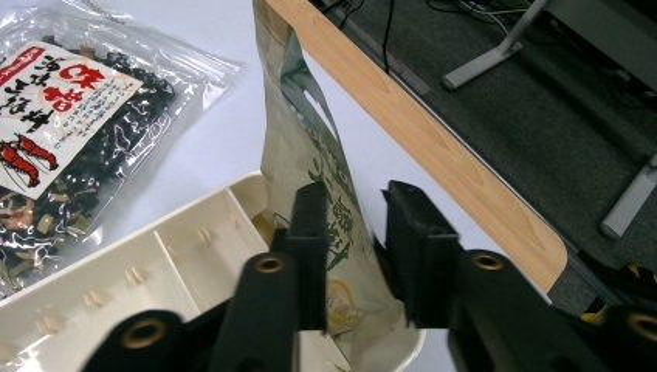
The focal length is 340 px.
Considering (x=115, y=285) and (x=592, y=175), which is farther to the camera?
(x=592, y=175)

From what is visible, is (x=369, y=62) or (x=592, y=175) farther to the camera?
(x=592, y=175)

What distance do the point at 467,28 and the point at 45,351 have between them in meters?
1.810

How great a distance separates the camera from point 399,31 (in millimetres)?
1474

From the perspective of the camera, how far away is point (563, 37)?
5.454ft

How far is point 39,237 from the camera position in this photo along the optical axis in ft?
0.707

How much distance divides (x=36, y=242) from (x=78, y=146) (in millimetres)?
71

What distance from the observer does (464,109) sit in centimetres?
134.1

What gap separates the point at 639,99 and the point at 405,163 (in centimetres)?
187.6

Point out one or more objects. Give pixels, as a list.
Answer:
- pouch (299,140)

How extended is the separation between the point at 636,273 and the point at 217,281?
1417 millimetres

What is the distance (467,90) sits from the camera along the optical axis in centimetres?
138.9

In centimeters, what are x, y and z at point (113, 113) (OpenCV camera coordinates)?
(-16.7, -5.6, 26.1)

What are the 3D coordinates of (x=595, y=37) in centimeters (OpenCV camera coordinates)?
(99.3, -55.0, 124.1)

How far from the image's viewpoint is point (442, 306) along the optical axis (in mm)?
78

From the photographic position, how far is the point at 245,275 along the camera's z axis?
0.065 m

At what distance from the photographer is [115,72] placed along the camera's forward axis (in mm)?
280

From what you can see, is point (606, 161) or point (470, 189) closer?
point (470, 189)
